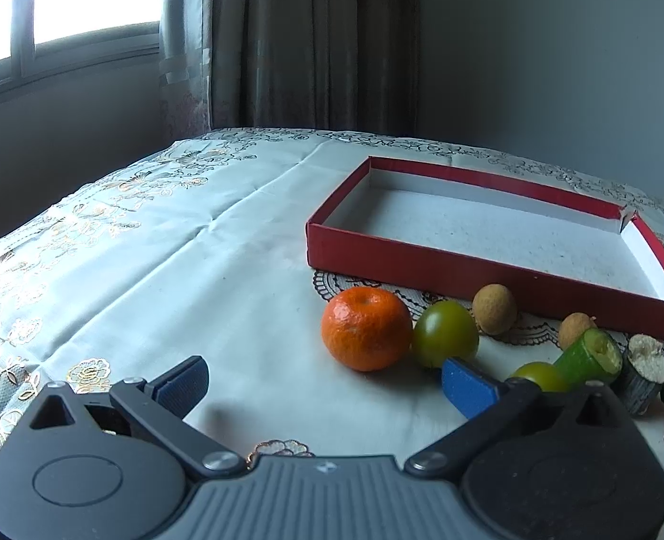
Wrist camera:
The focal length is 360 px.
**More than 9 cm between the camera and the empty red tray located at column 488, row 264?**
Yes

**Tell me the distance between the camera and the surface at column 437, row 120. Report lengths in cm. Roughly is fine.**
122 cm

**How far into the scene is the tablecloth located at column 146, row 266, counting from the camera (cm)? Roughly is fine.**
25 cm

**How far does the surface at column 440, row 33 lie from the point of view of this shot (cm)? Roughly is fine.**
104 cm

**Work out how far the surface at column 177, row 220 is from the camera's viewpoint. Report lengths in cm. Roughly is fine.**
32 cm

**What distance is the surface at column 356, row 304 from the camera at (cm)? Roughly is fine.**
17 cm

